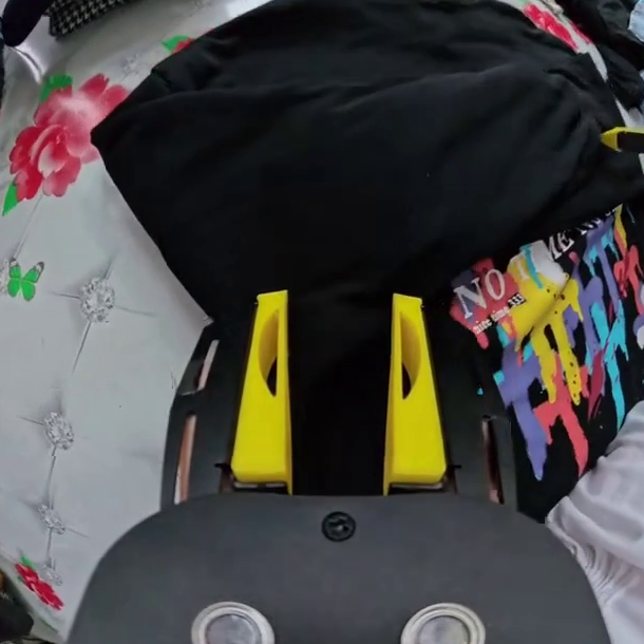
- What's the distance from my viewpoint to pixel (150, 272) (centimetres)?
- 26.6 centimetres.
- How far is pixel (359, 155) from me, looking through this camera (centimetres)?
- 24.6 centimetres.
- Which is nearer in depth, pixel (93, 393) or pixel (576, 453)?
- Pixel (93, 393).
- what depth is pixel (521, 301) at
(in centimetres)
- 28.4 centimetres.
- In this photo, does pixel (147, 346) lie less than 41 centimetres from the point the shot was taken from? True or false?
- True.
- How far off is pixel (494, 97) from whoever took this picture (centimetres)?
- 21.7 centimetres.
